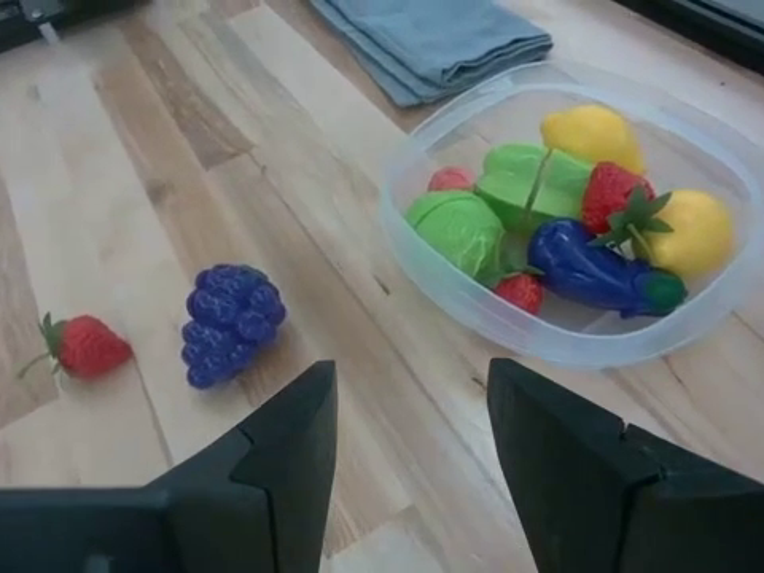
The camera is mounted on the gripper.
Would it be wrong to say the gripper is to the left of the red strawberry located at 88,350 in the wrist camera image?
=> yes
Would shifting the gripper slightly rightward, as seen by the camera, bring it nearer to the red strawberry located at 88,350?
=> no
